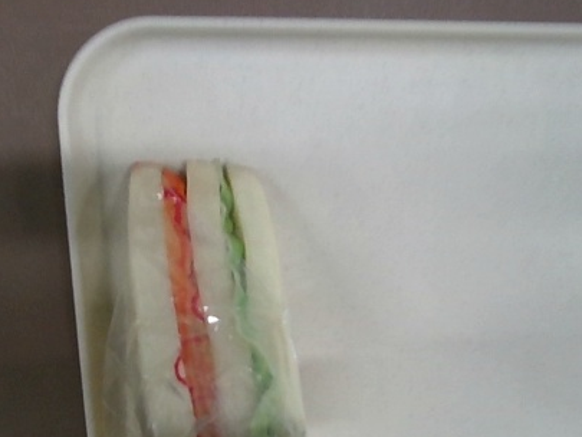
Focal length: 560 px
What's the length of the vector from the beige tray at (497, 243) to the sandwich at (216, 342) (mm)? 135 mm
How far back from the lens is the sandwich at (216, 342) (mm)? Roughly 166 mm.
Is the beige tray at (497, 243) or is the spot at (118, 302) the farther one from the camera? The beige tray at (497, 243), I'd say.
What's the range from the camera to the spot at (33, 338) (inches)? Somewhere near 8.7 in.
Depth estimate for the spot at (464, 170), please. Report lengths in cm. It's 23.2 cm away.
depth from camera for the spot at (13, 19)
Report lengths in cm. It's about 20.4 cm away.
